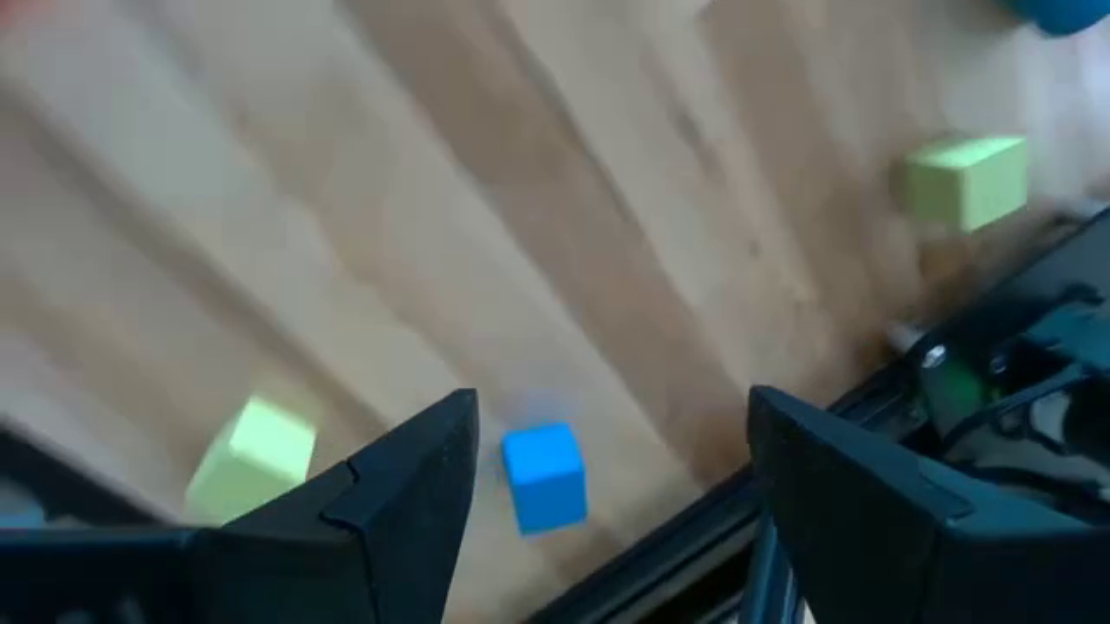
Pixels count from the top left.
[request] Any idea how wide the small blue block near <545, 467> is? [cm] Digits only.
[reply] 3
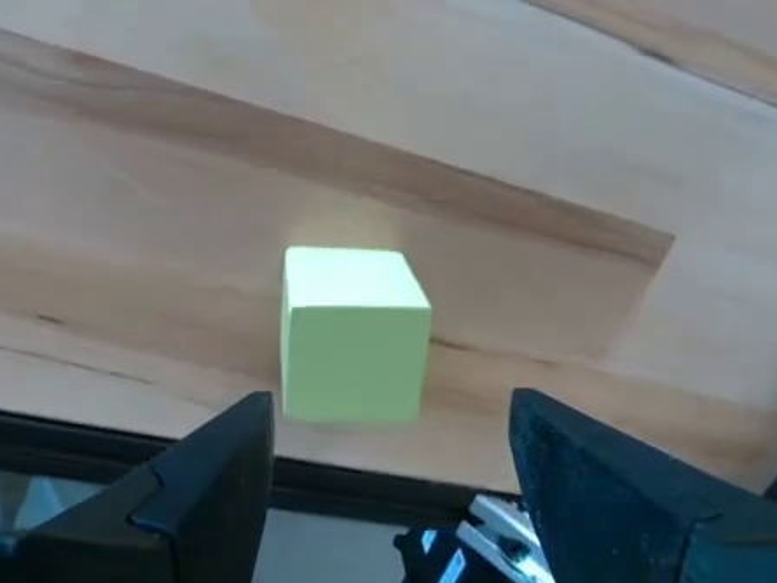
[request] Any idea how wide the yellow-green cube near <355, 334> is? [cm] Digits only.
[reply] 3
